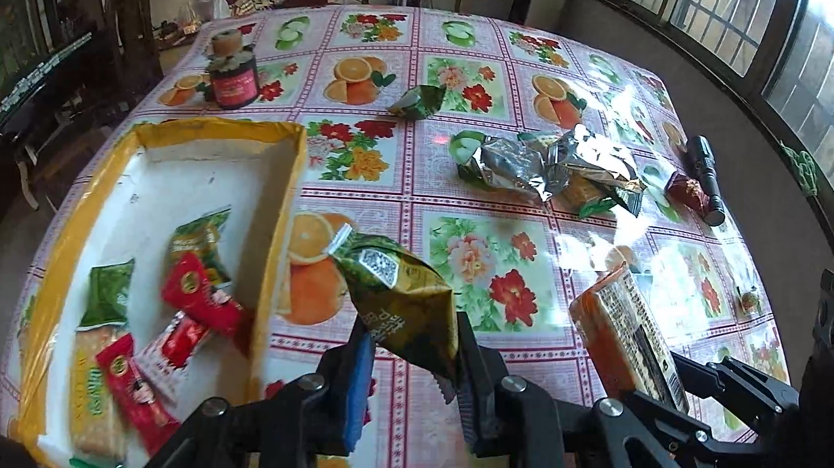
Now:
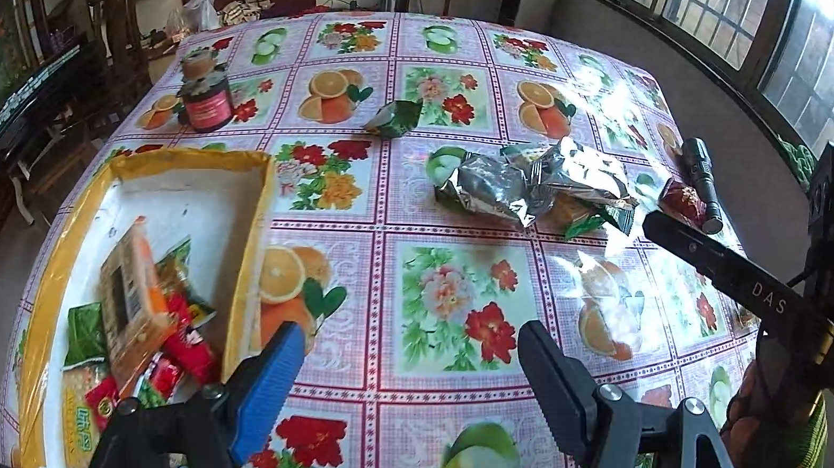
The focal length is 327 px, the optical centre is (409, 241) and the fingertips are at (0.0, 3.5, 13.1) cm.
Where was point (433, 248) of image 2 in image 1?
[458, 218]
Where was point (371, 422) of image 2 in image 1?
[400, 379]
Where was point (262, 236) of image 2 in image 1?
[292, 202]
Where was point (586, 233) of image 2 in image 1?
[597, 214]
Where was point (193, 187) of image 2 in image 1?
[221, 157]
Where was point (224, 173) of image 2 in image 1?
[254, 143]
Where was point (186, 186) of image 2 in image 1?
[213, 155]
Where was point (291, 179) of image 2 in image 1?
[319, 152]
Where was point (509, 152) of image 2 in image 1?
[526, 138]
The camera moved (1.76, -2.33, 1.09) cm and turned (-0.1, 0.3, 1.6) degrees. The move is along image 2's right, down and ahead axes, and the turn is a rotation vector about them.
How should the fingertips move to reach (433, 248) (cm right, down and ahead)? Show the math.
Same point in image 1: (458, 218)
Lens distortion: small
Without the rotation = (458, 218) rotated by (0.1, -0.3, -1.6) degrees = (456, 216)
Parallax in y = 216 - 248 = -32 px
Pixels from centre = 216 - 241 = -25 px
Depth = (focal length * move down - pixels from centre * move ahead) / parallax = (327 * (-2.33) - (-25) * 1.09) / (-32) = (-761.91 - (-27.25)) / (-32) = -734.66 / (-32) = 23.0 cm
Right of the camera = (x - centre x) * depth / focal length = (433 - 409) * 23.0 / 327 = 1.7 cm
Down from the camera = (y - centre y) * depth / focal length = (248 - 241) * 23.0 / 327 = 0.5 cm
Offset = (right, down, depth) - fingertips = (1.7, 0.5, 23.0) - (0.0, 3.5, 13.1) = (1.7, -3.0, 9.9) cm
Is that point where the fingertips would close? no
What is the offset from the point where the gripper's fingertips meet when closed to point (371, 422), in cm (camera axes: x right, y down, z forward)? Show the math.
Same point in image 1: (400, 379)
Lens distortion: too large to triangulate
Depth by eye ≈ 16.0 cm
Right of the camera ≈ -2.1 cm
Down from the camera ≈ 10.0 cm
Offset = (right, down, depth) - fingertips = (-2.1, 10.0, 16.0) - (0.0, 3.5, 13.1) = (-2.1, 6.5, 2.9) cm
Is that point where the fingertips would close? no
